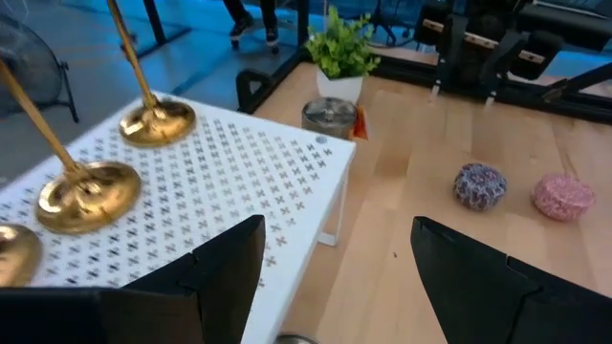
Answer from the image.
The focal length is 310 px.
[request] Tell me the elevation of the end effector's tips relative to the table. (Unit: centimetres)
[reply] The tips are 24.7 centimeters up.
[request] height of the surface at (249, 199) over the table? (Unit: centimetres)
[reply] Its height is 15.7 centimeters.
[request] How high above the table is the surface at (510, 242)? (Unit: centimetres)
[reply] It's 0.0 centimeters up.
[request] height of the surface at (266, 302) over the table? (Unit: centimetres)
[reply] It's 15.8 centimeters up.
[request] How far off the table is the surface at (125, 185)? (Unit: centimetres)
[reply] It's 16.7 centimeters up.
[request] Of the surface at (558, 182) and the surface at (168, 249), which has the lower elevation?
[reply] The surface at (558, 182) is lower.
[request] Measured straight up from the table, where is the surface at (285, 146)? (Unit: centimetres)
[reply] It's 15.7 centimeters up.
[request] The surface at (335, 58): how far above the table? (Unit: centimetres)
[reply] Its height is 11.1 centimeters.
